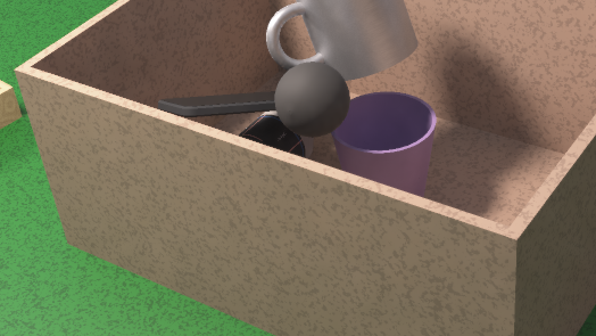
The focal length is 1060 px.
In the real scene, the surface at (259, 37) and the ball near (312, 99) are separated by 25.8 cm, point to point.
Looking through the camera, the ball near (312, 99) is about 77.0 cm away.
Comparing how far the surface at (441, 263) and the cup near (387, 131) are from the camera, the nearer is the surface at (441, 263).
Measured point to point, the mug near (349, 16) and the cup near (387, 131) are 12.9 cm apart.
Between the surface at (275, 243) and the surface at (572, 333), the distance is 21.6 cm.
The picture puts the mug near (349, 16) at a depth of 78.4 cm.
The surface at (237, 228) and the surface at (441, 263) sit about 16.3 cm from each other.
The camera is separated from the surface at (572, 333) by 73.4 cm.
